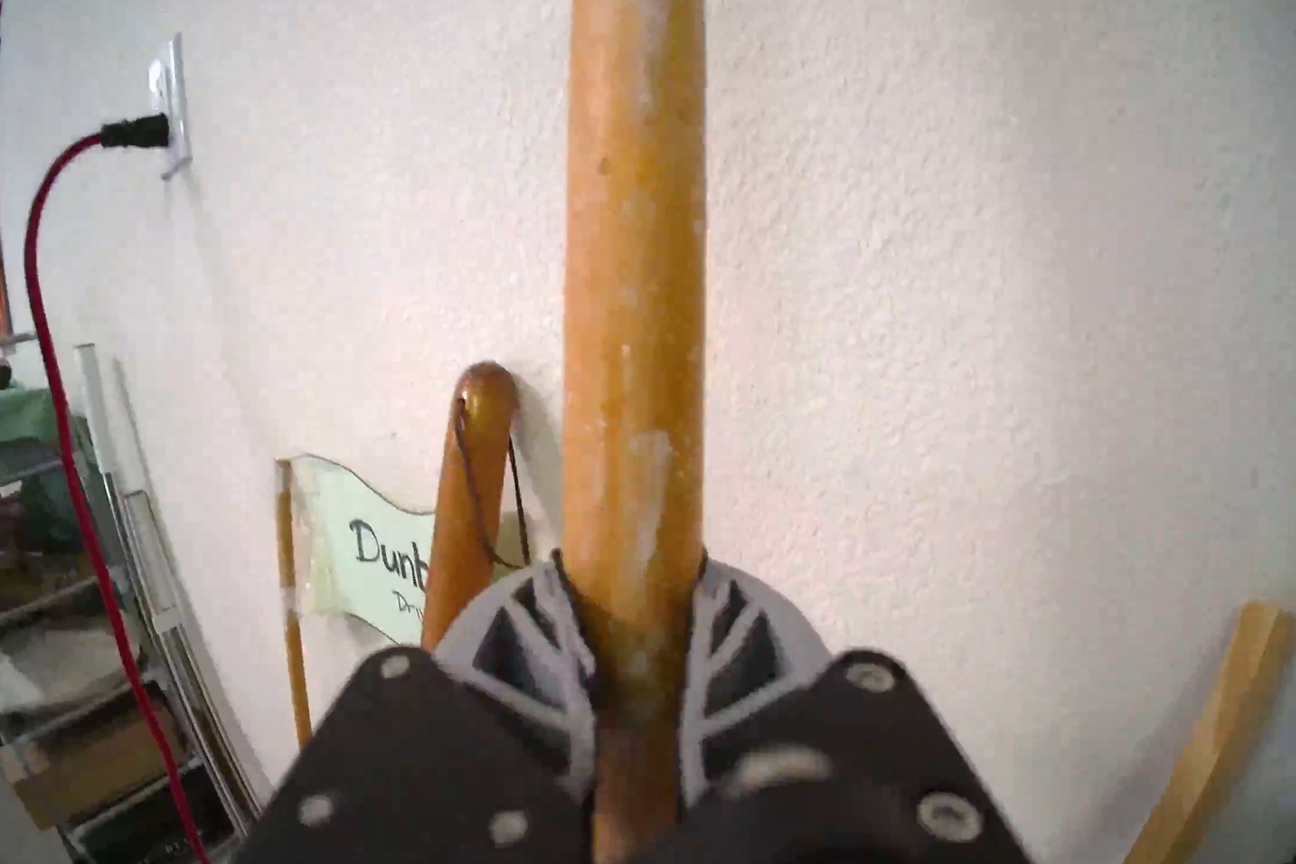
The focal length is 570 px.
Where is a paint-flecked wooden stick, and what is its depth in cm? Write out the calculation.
Location: (634, 191)
Endpoints: (564, 343), (703, 345)
Size in the image = sqrt((703 - 564)**2 + (345 - 343)**2) = 139 px
Real size ~ 2.2 cm
Depth = focal length * real size / size in the image = 570 * 2.2 / 139 = 9.0 cm
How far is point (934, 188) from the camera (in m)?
0.194
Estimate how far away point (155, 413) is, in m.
0.580
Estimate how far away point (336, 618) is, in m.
0.472
